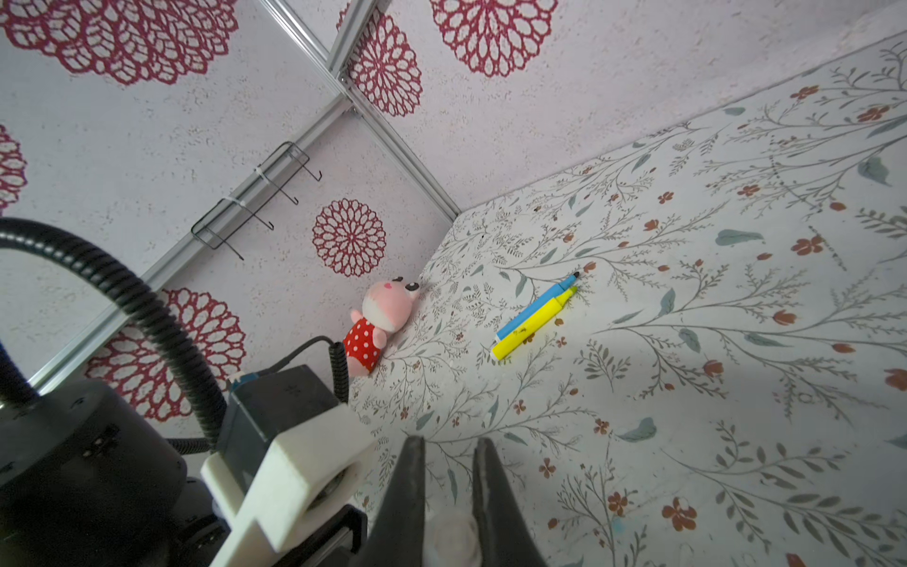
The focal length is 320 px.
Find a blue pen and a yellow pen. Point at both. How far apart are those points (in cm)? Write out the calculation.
Blue pen: pixel (559, 288), depth ≈ 36.6 cm
Yellow pen: pixel (543, 315), depth ≈ 35.9 cm
Difference in the image plane ≈ 3.5 cm
Depth difference = 36.6 - 35.9 = 0.7 cm
Total distance = sqrt(difference in the image plane^2 + depth difference^2) = sqrt(3.5^2 + 0.7^2) = 3.6 cm
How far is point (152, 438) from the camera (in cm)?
15.8
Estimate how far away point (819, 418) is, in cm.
17.4
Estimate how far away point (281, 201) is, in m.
0.656
